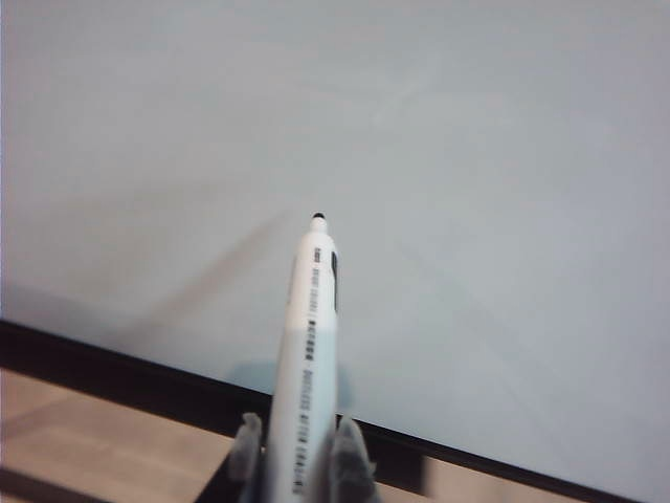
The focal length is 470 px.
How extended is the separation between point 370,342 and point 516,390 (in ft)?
0.338

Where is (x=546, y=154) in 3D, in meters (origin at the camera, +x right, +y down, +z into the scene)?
(0.157, -0.073, 0.365)

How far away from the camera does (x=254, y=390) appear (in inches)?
13.58

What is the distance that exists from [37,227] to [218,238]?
14.1 cm

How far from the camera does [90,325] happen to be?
1.171 ft

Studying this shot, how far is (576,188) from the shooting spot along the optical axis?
0.359 m

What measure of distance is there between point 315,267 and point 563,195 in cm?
28.2

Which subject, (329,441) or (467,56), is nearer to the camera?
(329,441)

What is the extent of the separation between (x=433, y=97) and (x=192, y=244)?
219 millimetres

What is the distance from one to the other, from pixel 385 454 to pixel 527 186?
8.65 inches

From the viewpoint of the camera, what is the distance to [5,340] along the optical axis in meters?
0.373

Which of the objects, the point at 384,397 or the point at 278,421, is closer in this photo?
the point at 278,421

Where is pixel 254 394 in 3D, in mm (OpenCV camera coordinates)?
(-63, 105, 348)

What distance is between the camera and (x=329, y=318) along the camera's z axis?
0.125 metres

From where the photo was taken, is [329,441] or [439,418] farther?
[439,418]

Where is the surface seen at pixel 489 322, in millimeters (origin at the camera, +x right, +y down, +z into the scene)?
(104, 50, 333)

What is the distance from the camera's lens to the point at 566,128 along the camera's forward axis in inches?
14.54

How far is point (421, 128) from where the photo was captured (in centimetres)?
37.0

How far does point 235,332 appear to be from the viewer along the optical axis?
0.345m

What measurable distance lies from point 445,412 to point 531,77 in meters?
0.265

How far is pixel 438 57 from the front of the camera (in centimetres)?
38.3
